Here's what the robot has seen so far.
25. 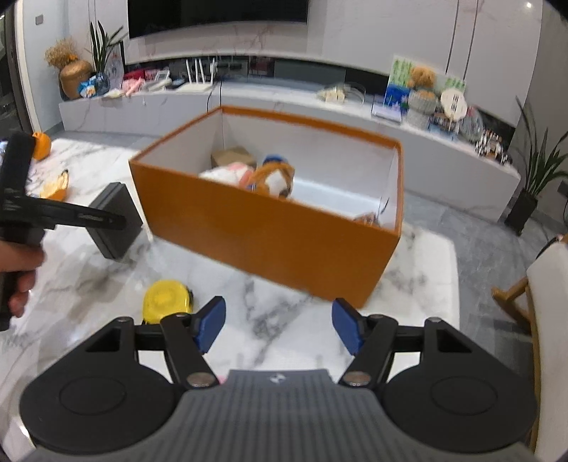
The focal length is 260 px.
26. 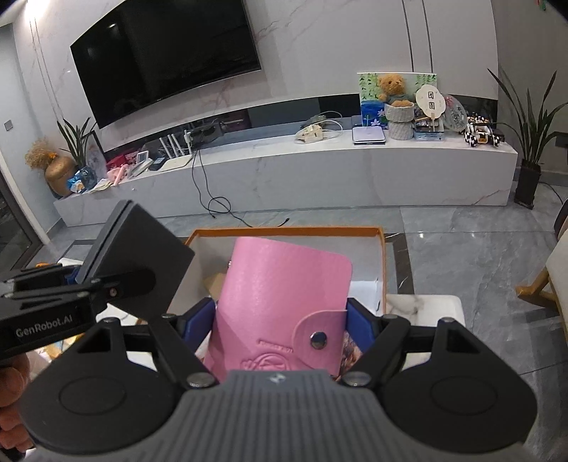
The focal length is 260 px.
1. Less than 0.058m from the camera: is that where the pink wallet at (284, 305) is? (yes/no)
No
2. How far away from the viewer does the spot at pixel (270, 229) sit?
0.39m
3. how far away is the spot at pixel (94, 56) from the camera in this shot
1.03m
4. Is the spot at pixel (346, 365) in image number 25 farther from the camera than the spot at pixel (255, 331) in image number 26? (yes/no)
Yes
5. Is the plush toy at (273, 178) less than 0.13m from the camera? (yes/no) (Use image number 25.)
No
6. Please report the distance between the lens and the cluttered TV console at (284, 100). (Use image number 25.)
1.15m
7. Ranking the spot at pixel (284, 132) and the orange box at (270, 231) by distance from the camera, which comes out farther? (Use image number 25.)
The spot at pixel (284, 132)
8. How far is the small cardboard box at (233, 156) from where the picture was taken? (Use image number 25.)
0.41m
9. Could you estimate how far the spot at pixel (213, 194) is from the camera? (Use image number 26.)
1.39m
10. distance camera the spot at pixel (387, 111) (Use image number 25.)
1.11m
